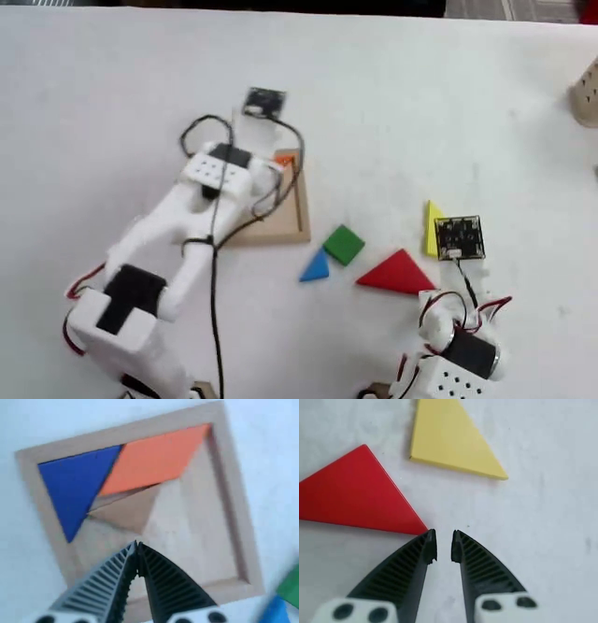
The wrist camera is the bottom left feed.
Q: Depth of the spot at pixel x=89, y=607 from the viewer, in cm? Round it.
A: About 8 cm
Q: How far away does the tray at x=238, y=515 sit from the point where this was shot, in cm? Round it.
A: About 14 cm
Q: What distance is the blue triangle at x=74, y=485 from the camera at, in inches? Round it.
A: About 5 in
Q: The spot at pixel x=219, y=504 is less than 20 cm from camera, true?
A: Yes
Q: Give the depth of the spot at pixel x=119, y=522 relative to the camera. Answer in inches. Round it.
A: About 5 in
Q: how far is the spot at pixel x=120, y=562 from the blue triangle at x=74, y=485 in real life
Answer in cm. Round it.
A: About 6 cm
